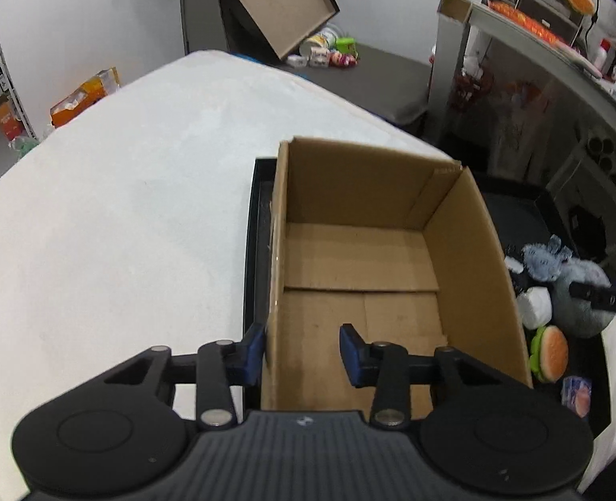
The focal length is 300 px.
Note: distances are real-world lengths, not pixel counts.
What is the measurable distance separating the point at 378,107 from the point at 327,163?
0.34 m

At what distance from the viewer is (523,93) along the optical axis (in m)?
0.46

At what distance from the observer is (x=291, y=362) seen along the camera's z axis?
8.18 inches

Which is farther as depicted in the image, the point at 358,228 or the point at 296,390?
the point at 358,228

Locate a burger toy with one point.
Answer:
(551, 353)

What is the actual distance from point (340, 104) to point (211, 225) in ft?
0.91

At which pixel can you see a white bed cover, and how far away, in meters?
(128, 213), 0.281 meters

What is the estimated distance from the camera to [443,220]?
246 millimetres

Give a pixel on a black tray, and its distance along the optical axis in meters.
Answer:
(254,233), 0.267 meters

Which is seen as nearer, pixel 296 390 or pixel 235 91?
pixel 296 390

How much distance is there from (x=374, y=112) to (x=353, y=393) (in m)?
0.44

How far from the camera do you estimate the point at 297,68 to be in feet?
1.86

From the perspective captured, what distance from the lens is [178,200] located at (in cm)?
29.4

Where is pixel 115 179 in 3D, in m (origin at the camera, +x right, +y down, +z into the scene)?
(-0.238, -0.090, 0.306)

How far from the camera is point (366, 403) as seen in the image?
196mm

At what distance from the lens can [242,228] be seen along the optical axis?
0.919 ft

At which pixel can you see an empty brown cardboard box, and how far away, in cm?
[359,249], 26.4 cm

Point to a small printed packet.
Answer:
(577, 395)

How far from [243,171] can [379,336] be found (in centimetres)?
22.7

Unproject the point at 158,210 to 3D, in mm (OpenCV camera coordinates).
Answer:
(-159, -43, 285)

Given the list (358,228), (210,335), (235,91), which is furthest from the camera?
(235,91)

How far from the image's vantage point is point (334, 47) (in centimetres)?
62.4
